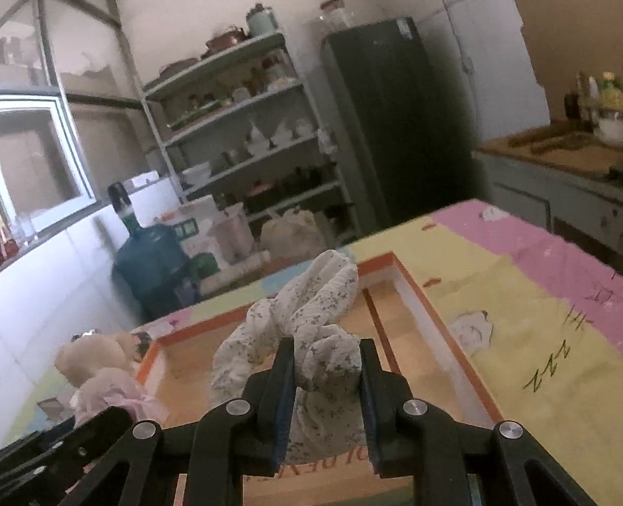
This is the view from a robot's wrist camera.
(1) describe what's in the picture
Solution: A black gripper holds a white patterned cloth over an orange-rimmed tray on a colorful tablecloth, with shelves, a large blue bottle and a tall dark fridge behind.
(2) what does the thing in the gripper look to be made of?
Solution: It looks like soft fabric with a small print.
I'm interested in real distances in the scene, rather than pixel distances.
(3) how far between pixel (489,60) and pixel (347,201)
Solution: Just about 1.25 meters.
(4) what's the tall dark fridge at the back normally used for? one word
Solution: Cooling
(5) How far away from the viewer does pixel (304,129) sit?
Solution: Depth: 1.85 meters.
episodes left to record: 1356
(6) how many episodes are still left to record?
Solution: There are 1356 episodes left to record.
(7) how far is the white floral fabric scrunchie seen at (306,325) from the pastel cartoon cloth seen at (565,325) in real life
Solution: Close to 0.20 meters.
